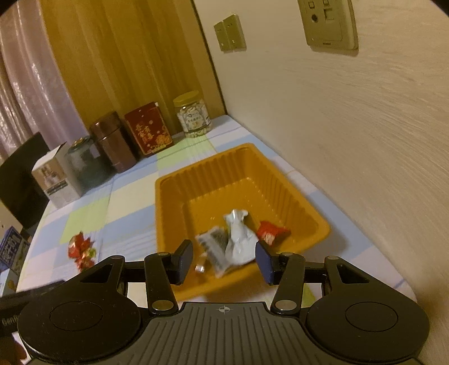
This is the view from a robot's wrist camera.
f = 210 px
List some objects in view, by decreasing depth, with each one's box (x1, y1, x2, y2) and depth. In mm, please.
1. plastic jar with yellow lid: [173, 91, 211, 138]; 620 mm
2. dark glass jar: [66, 136, 114, 192]; 600 mm
3. red box: [125, 102, 173, 156]; 598 mm
4. brown canister: [90, 111, 137, 173]; 569 mm
5. white cardboard box: [32, 143, 82, 208]; 526 mm
6. yellow plastic basket: [155, 143, 330, 301]; 434 mm
7. red candy wrapper: [68, 232, 96, 272]; 400 mm
8. beige wall socket: [214, 14, 246, 52]; 391 mm
9. clear plastic packet: [196, 226, 231, 278]; 309 mm
10. red candy wrapper: [256, 221, 290, 246]; 296 mm
11. clear plastic packet: [195, 252, 208, 273]; 290 mm
12. clear plastic packet: [224, 209, 258, 266]; 278 mm

